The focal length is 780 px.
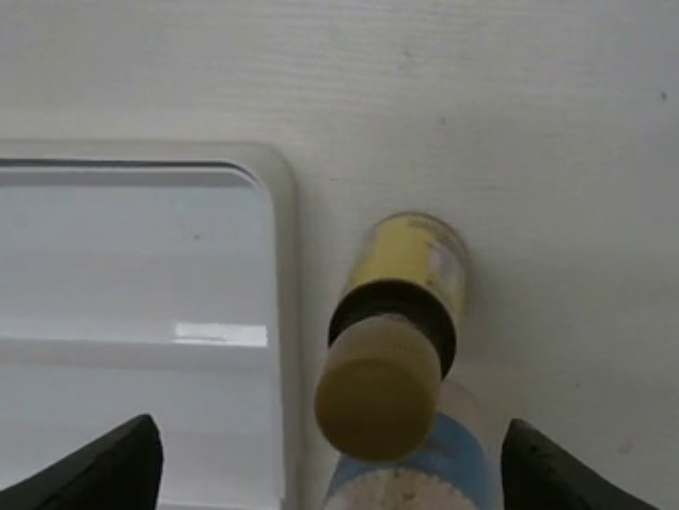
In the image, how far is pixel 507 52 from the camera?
297 millimetres

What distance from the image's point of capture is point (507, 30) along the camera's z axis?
296mm

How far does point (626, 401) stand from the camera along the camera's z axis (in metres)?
0.317

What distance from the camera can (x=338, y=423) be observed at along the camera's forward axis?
174 mm

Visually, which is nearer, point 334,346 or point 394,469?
point 334,346

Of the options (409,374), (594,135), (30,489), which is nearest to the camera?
(30,489)

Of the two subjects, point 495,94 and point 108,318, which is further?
point 108,318

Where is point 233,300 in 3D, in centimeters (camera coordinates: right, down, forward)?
(-4.4, 2.0, 32.8)

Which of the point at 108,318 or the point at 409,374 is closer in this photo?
the point at 409,374

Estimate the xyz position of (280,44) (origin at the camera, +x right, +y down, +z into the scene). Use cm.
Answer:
(-2.2, -7.9, 30.9)

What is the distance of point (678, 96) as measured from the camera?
0.955 feet

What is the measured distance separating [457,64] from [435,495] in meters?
0.161

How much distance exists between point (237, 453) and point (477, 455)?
120 millimetres

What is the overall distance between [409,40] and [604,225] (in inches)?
4.05

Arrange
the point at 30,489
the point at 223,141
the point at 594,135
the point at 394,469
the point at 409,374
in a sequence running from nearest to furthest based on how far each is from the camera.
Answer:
the point at 30,489, the point at 409,374, the point at 394,469, the point at 594,135, the point at 223,141

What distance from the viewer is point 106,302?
1.103 feet

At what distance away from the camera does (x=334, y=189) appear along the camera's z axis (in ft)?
1.042

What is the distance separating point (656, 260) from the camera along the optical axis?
30.4cm

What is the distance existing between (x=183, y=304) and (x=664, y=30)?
21.4 centimetres

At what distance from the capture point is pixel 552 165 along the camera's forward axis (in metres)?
0.303

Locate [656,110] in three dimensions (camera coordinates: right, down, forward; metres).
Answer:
(0.118, -0.053, 0.293)

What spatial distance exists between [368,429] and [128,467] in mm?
63

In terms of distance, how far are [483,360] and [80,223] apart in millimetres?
178
